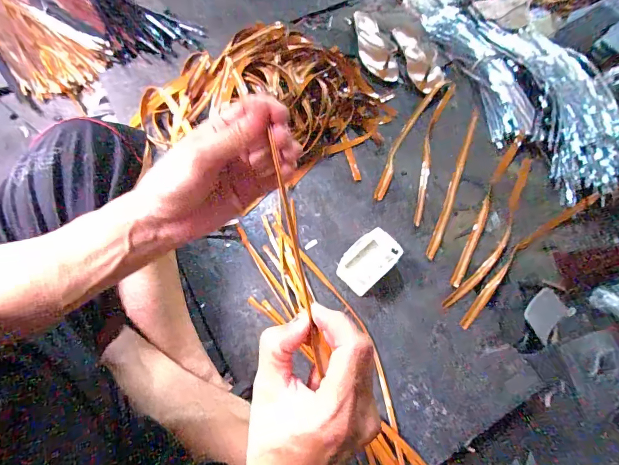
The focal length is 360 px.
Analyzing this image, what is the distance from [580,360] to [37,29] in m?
1.31

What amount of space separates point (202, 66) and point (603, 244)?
2.891 ft

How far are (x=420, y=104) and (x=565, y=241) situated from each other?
1.449ft

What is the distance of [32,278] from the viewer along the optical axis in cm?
29.0

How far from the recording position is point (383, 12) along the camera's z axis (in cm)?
103.5

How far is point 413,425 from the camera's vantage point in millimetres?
538

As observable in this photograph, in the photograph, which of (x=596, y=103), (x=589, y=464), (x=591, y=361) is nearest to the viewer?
(x=589, y=464)

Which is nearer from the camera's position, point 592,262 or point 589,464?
point 589,464

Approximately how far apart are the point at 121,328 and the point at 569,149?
93.4cm

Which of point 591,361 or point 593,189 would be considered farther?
point 593,189

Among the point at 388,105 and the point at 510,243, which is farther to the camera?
the point at 388,105

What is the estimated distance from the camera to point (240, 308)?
60.2 cm

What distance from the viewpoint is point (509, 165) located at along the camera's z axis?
824 millimetres

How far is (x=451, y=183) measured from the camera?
784 mm

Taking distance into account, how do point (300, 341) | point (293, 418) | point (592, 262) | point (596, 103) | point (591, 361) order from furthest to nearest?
point (596, 103) > point (592, 262) > point (591, 361) > point (300, 341) > point (293, 418)

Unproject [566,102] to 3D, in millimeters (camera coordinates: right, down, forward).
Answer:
(597, -301, 844)

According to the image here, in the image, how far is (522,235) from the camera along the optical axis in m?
0.76

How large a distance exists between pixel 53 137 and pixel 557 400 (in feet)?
2.76

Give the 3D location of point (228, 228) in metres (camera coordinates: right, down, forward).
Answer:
(-0.144, -0.007, 0.648)

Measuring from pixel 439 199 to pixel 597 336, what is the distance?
37.2 centimetres

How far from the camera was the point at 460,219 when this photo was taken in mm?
732

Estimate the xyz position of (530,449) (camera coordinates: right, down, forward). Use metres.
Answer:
(0.319, 0.313, 0.527)

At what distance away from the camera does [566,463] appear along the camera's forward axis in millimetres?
534
